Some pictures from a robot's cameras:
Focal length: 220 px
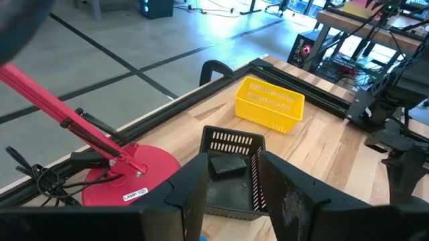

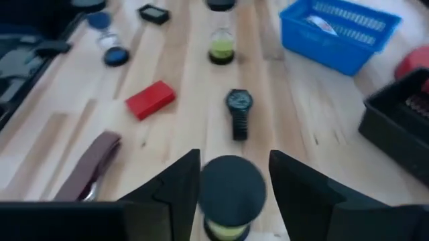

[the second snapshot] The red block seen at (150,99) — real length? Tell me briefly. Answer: close to 6.4 cm
